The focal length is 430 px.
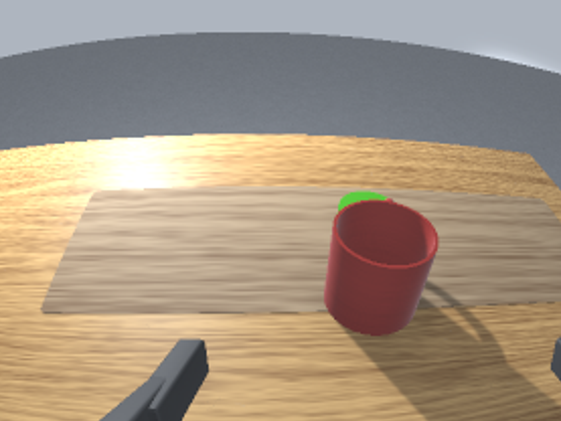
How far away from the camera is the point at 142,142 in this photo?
2.060ft

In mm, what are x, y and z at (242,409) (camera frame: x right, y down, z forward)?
(-32, 146, 294)

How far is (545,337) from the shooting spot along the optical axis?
1.132ft

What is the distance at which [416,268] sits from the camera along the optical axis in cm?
30.6

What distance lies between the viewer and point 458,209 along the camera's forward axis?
508 mm

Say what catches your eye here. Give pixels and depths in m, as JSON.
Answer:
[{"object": "mug", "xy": [369, 284], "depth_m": 0.316}]

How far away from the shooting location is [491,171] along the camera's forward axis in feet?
1.965

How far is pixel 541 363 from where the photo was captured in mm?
320

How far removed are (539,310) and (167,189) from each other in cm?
45.1

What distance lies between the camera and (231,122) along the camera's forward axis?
2.523m

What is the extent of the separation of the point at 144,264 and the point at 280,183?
0.664 feet

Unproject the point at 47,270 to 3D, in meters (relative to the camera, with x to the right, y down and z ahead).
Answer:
(-0.249, 0.054, 0.410)

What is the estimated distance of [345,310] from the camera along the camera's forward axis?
0.347m
